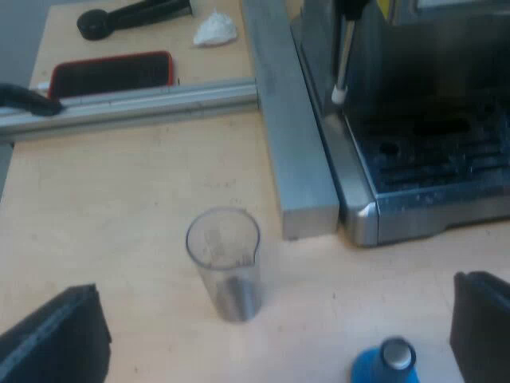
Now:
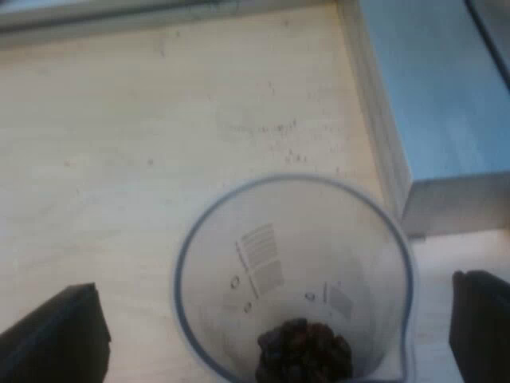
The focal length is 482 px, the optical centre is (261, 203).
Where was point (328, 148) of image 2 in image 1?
[252, 195]
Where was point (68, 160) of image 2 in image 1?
[108, 204]
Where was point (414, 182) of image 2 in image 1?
[283, 211]
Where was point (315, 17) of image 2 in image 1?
[247, 121]
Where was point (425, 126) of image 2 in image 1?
[291, 185]
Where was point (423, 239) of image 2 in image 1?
[296, 240]
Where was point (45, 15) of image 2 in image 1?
[88, 119]
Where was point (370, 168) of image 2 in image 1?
[273, 205]
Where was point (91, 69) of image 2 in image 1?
[116, 150]
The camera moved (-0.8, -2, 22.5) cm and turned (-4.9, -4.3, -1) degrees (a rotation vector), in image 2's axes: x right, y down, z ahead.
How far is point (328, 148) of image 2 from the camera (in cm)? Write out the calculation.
In image 1: (252, 195)
Lens distortion: small
Corrected for the turn = (252, 195) rotated by (4.9, 4.3, 1) degrees = (289, 154)
Disparity in x = 289 − 328 = -39 px
Pixels from centre = 289 − 261 = 28 px
Depth = (focal length × move right − pixels from centre × move ahead) / disparity = (482 × (-0.8) − 28 × 22.5) / (-39) = (-385.6 − 630) / (-39) = -1015.6 / (-39) = 26.0 cm
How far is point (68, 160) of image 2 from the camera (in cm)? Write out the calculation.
In image 1: (108, 204)
Lens distortion: small
Corrected for the turn = (108, 204) rotated by (4.9, 4.3, 1) degrees = (147, 161)
Disparity in x = 147 − 68 = 79 px
Pixels from centre = 147 − 261 = -114 px
Depth = (focal length × move right − pixels from centre × move ahead) / disparity = (482 × (-0.8) − (-114) × 22.5) / 79 = (-385.6 − (-2565)) / 79 = 2179.4 / 79 = 27.6 cm
